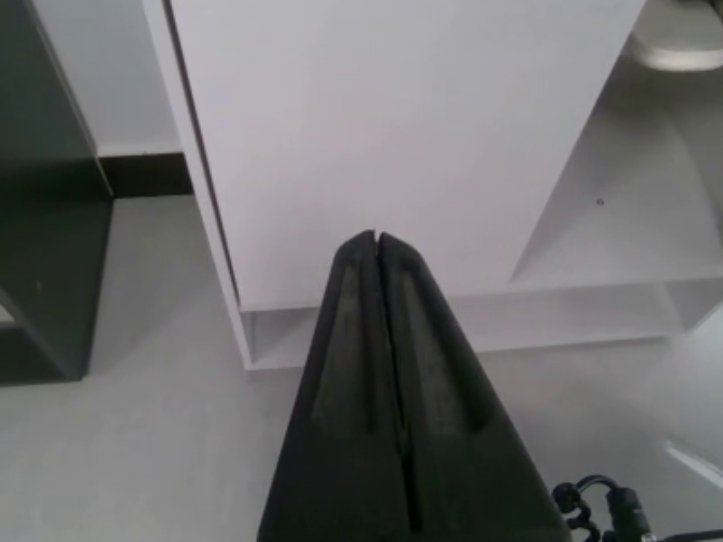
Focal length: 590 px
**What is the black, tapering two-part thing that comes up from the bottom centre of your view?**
Your own gripper, its fingers closed

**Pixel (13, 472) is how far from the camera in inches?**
22.7 in

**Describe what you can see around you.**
My closed black gripper points towards a white piece of furniture with a flat panel at the front and an open compartment to the right. A dark piece of furniture stands to the left, and the floor is a plain grey. A black cable with a connector is at the bottom right.

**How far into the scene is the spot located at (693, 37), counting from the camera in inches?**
15.8 in

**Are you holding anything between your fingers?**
No, they're closed and empty.

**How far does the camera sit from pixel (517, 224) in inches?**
18.7 in

